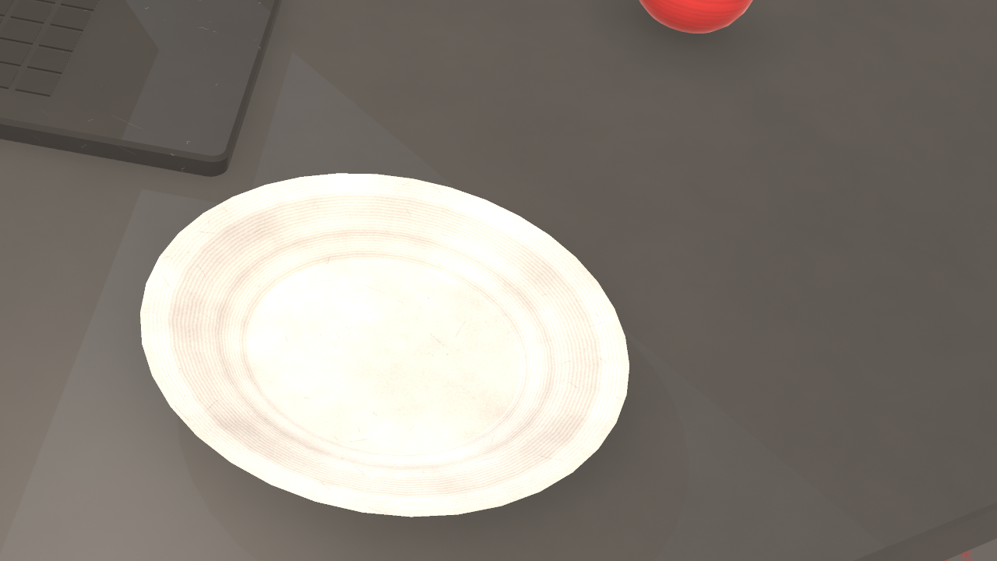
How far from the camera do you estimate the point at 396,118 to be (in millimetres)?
750

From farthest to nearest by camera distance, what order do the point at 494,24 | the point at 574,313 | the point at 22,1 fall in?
the point at 494,24, the point at 22,1, the point at 574,313

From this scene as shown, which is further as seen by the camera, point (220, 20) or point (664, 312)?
point (220, 20)

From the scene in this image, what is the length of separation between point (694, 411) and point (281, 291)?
18.0cm

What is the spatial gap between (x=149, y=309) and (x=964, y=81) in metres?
0.516

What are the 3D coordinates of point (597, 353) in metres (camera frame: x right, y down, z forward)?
(0.041, 0.030, 0.626)

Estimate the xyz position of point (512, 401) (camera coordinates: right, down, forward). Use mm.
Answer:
(6, 49, 611)

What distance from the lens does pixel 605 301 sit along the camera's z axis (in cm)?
64.7

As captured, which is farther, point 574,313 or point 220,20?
point 220,20

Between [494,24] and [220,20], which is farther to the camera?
[494,24]

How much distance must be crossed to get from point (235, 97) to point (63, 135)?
84 millimetres

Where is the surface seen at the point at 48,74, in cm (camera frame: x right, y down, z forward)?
(-20.8, -9.5, 70.2)

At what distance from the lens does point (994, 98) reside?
87.4cm

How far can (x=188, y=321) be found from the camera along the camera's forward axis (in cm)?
59.9

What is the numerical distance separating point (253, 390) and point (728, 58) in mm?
385

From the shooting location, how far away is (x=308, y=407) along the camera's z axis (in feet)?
1.930

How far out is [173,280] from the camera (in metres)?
0.610

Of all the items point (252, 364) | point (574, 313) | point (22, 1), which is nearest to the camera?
point (252, 364)

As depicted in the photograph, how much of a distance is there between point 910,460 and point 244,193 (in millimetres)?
305

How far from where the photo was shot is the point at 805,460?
623mm

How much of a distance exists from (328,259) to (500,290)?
0.075 meters

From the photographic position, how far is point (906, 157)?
810 mm

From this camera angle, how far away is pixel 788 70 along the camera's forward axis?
85.4cm
